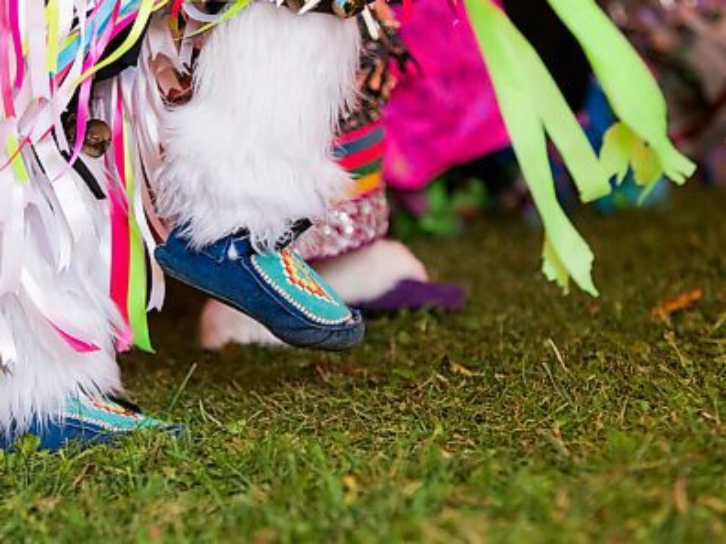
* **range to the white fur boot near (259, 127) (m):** 2.228
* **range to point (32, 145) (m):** 2.235
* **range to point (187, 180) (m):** 2.257
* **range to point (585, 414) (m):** 2.193
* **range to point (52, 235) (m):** 2.249
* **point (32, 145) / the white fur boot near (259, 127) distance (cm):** 27.3
